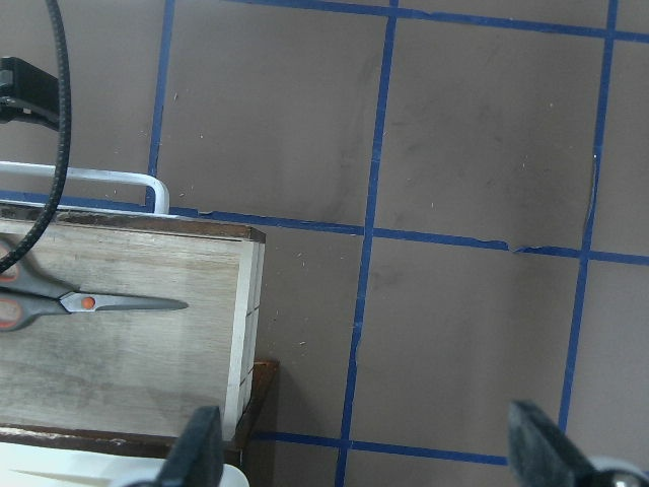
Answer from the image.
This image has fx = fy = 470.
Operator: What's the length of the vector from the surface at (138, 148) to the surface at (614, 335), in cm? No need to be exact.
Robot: 56 cm
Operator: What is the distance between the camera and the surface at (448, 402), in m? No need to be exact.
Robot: 0.52 m
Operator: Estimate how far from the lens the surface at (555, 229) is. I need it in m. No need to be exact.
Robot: 0.51 m
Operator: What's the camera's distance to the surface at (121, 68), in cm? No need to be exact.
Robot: 51 cm
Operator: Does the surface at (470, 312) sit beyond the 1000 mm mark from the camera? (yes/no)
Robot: no
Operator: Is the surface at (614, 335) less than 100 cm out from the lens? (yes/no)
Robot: yes
